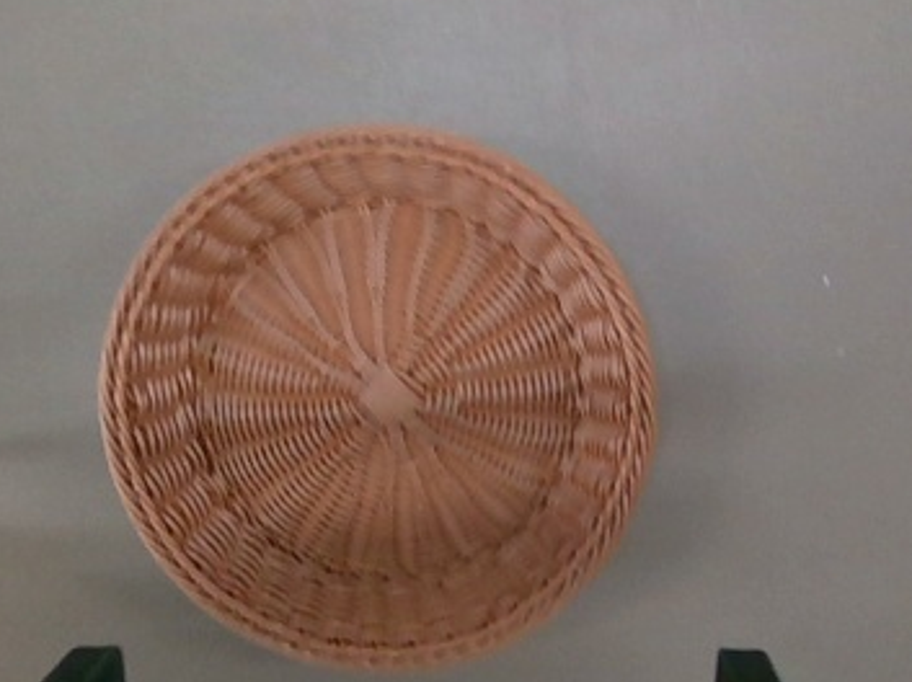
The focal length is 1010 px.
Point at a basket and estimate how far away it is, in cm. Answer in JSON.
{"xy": [378, 396], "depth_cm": 56.8}
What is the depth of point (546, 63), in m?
0.558
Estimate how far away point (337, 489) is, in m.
0.578
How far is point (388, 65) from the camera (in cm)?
55.6
